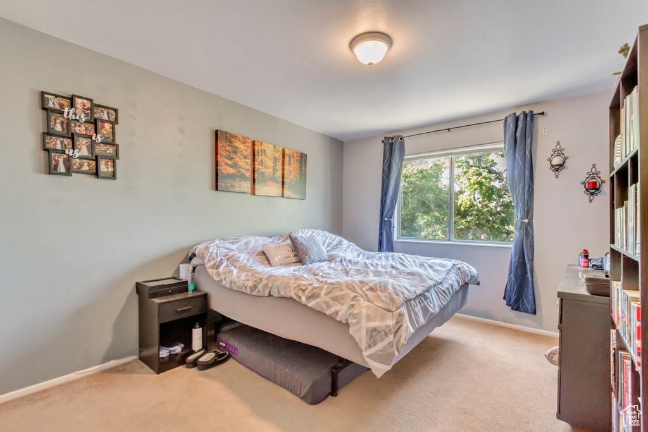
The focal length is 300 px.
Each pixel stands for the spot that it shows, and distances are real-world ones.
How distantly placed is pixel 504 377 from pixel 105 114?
3690mm

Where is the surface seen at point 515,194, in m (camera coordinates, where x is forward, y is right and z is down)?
(3.32, 2.15, -0.24)

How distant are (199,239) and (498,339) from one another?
10.4 feet

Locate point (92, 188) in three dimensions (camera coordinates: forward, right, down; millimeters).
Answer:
(2258, -1772, -208)

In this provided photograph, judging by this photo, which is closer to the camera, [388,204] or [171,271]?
[171,271]

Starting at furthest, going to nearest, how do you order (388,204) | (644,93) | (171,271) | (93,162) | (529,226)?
(388,204), (529,226), (171,271), (93,162), (644,93)

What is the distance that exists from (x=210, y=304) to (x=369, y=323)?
159 cm

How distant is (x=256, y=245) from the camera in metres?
3.11

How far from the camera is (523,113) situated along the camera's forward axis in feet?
10.7

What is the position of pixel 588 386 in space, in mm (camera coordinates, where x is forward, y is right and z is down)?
(1587, 1419, 914)

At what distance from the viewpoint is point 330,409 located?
6.01ft

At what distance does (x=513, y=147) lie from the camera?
3334mm

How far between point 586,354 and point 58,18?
3.73 m

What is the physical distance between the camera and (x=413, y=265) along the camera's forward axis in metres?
2.83

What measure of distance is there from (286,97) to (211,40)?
107 cm

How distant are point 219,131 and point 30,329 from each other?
7.04 feet

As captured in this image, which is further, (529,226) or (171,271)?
(529,226)

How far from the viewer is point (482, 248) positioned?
3617 millimetres

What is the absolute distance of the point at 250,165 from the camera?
339cm

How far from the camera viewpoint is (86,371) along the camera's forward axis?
2.23 m

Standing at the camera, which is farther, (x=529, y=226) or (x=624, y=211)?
(x=529, y=226)

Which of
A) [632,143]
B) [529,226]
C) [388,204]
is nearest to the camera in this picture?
[632,143]

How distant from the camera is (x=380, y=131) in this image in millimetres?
4398
